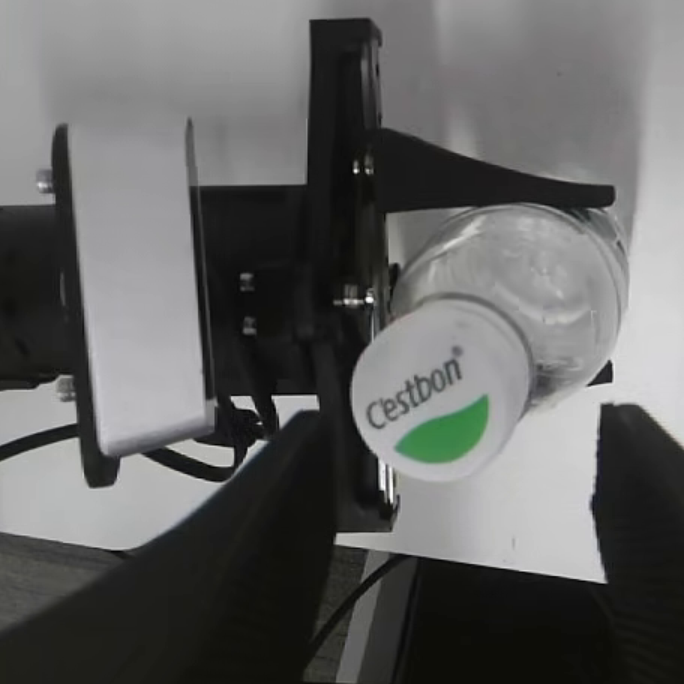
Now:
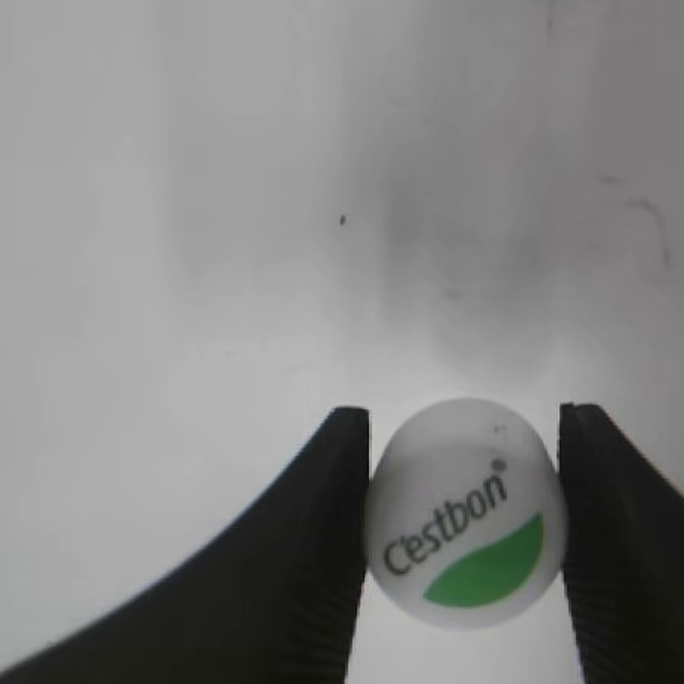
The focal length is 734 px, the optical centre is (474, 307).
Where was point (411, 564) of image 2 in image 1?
moved
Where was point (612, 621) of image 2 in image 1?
on the gripper
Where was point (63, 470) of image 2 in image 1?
out of view
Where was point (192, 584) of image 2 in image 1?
on the gripper
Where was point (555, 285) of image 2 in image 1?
out of view
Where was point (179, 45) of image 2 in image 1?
out of view
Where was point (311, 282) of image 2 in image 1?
out of view
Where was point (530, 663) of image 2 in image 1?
out of view
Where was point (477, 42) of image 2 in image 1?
out of view
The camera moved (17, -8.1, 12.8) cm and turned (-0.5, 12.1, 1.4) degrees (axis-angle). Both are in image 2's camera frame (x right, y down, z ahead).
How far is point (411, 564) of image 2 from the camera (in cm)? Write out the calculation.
Same point in image 1: it moved, so can't triangulate
Estimated depth ≈ 10.5 cm
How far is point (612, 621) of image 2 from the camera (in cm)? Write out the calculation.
Same point in image 1: it moves with the camera, so can't triangulate
Estimated depth ≈ 8.5 cm
